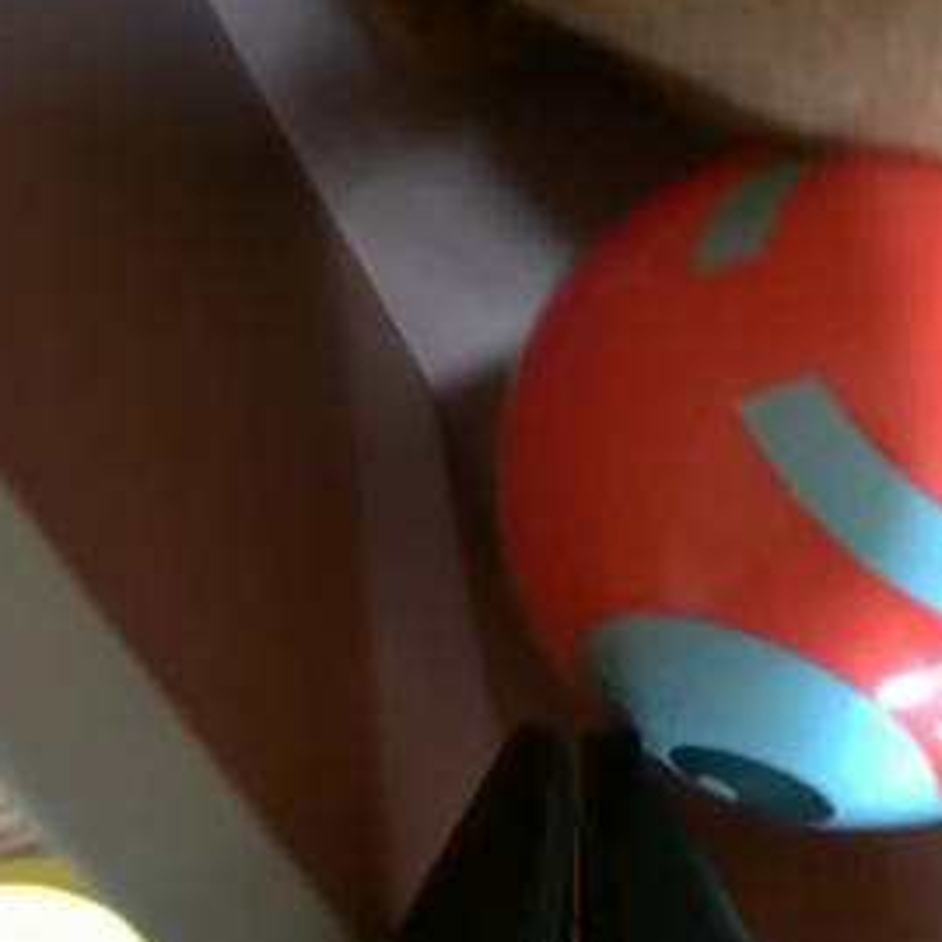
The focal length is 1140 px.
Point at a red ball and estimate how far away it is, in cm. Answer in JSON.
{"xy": [859, 485], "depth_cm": 7.7}
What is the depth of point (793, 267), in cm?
8.2
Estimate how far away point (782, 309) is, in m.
0.081
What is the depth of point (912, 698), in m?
0.079
